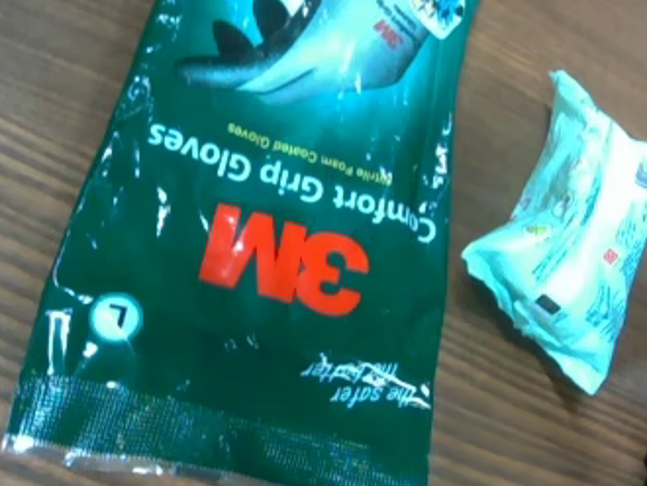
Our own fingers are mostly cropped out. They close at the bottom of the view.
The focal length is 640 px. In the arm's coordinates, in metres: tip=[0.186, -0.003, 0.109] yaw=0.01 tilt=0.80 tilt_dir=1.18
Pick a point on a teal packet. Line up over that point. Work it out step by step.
Teal packet: at (230, 363)
Going straight down, the gripper lands at: (174, 434)
Error right in the picture: about 0.017 m
Error up in the picture: about 0.023 m
Picture right, in the arm's axes = (cos(yaw), sin(yaw)) = (cos(0.01), sin(0.01)) = (1.000, 0.010)
Picture up, in the arm's axes = (-sin(yaw), cos(yaw)) = (-0.010, 1.000)
Move = error right * picture right + error up * picture up = 0.017 * (1.000, 0.010) + 0.023 * (-0.010, 1.000) = (0.017, 0.023) m
New position = tip + move = (0.186, -0.003) + (0.017, 0.023) = (0.203, 0.020) m
Length of the move = sqrt(0.017^2 + 0.023^2) = 0.029 m
Lined up already (within 0.02 m)? 0.029 >= 0.02, so no
